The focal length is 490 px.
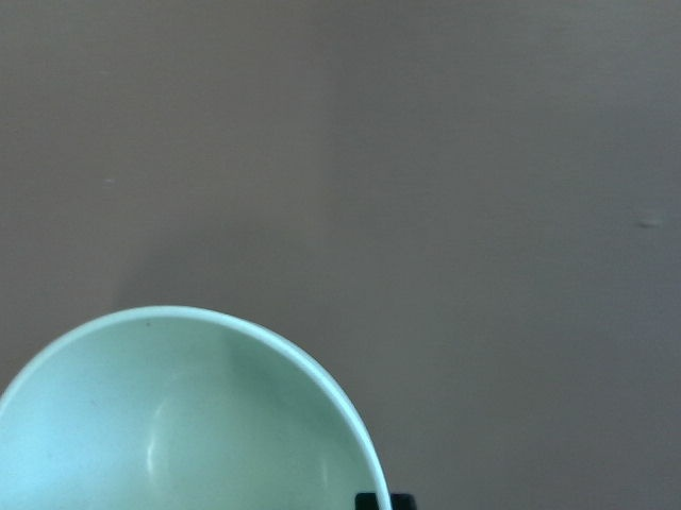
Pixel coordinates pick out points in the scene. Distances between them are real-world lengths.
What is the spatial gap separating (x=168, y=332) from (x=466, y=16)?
17.9cm

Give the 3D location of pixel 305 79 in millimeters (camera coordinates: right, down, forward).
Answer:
(-16, -80, 225)

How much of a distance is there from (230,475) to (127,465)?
3.9 cm

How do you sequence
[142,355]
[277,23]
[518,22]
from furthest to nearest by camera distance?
[277,23]
[518,22]
[142,355]

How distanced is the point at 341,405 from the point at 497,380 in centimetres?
6.5

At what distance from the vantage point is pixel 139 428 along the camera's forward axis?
18.8 centimetres

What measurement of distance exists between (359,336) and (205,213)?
0.304 ft

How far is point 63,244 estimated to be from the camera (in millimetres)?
247

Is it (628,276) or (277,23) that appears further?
(277,23)

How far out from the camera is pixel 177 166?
0.236 m

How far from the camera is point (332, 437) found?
193 mm

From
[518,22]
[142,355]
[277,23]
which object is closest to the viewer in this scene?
[142,355]

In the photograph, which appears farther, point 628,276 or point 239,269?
point 239,269

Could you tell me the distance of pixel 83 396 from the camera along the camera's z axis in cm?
17.6

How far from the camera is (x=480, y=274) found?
0.672 feet

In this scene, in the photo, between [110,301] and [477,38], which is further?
[110,301]

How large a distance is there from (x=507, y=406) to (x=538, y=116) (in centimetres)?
12.0

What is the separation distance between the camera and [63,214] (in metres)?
0.248

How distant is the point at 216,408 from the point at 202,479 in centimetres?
2.8

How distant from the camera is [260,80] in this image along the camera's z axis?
0.755 ft

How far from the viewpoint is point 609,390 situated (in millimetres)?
191

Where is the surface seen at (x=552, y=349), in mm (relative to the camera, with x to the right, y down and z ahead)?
(85, 39, 197)

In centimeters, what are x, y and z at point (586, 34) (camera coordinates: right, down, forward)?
(10.0, -8.9, 19.9)
